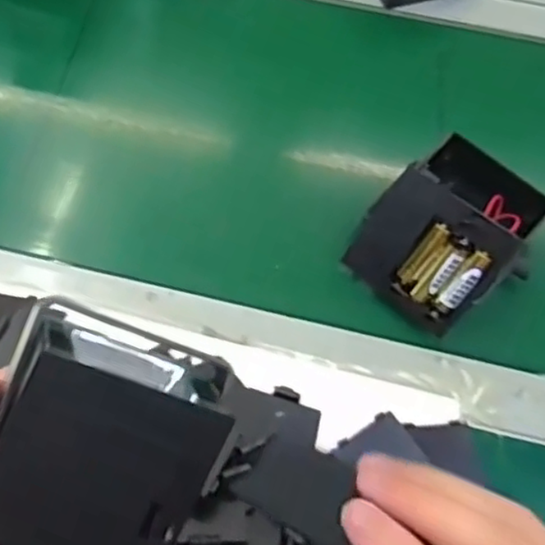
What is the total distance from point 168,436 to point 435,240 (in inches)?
9.46

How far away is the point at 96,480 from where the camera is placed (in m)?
0.267

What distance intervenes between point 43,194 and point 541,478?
0.779 metres

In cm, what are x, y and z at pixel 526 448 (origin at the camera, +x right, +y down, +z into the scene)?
(14.4, 9.9, 43.8)

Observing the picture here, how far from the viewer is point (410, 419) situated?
427mm

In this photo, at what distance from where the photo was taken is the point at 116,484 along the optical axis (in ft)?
0.887

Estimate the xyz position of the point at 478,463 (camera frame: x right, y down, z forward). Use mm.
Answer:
(113, 106, 424)

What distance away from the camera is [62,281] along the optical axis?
16.68 inches

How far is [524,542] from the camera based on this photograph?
22.2 cm

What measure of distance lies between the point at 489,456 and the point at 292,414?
0.115 meters

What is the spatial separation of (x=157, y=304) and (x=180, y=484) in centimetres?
16.8

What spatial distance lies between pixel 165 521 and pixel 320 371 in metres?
0.175

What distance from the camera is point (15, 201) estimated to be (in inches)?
37.41

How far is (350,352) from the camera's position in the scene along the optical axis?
0.450 meters

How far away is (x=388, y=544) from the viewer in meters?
0.218

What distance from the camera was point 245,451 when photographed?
1.294ft

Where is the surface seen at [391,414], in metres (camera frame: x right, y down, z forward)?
(0.066, 0.081, 0.425)
